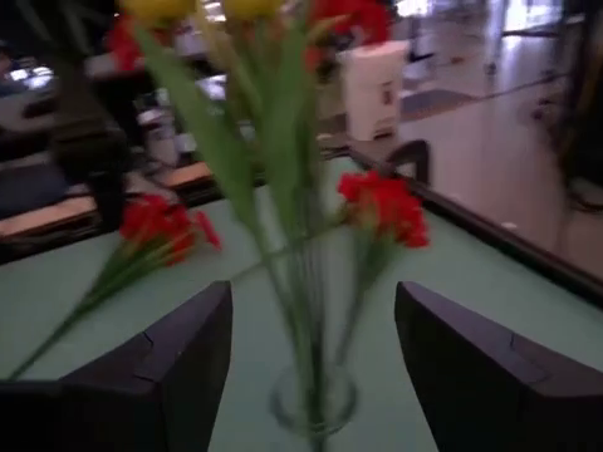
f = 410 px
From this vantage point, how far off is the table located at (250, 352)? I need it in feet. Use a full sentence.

The camera sees the table located at (250, 352) at a depth of 1.2 feet.

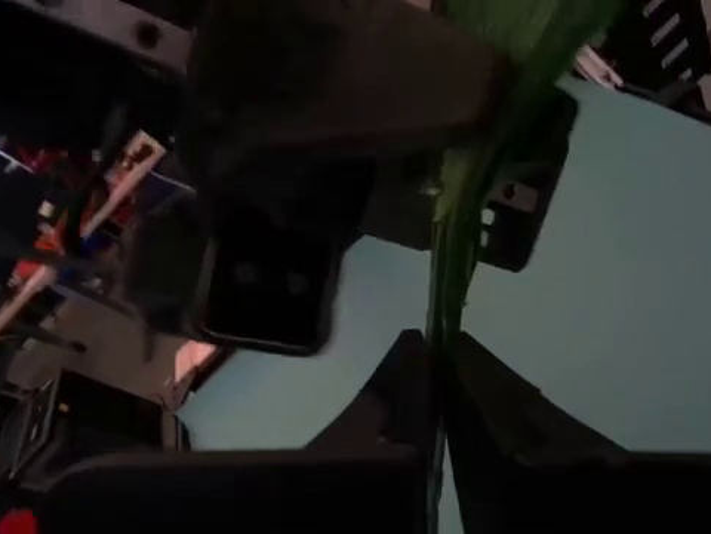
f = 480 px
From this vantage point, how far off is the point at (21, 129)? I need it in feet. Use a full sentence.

The camera sees the point at (21, 129) at a depth of 0.4 feet.

